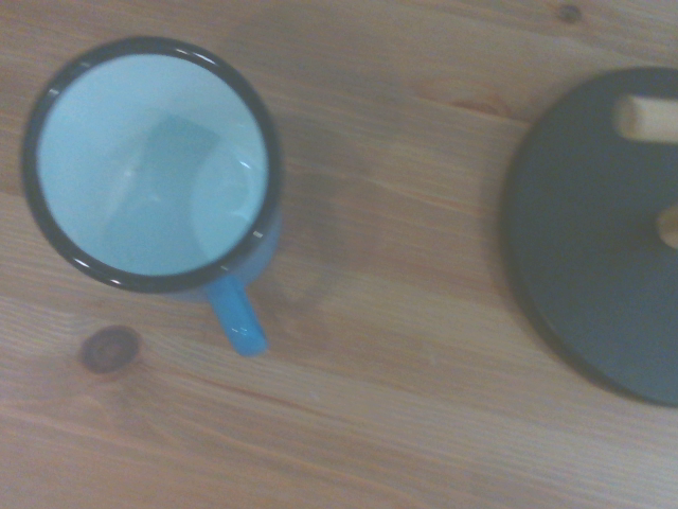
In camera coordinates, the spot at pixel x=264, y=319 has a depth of 296 mm.
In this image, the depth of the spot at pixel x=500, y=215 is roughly 307 mm.
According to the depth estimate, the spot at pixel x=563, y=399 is 295 mm from the camera.
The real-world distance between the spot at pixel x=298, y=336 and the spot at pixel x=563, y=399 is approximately 124 mm.
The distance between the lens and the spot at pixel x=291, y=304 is 298 mm.
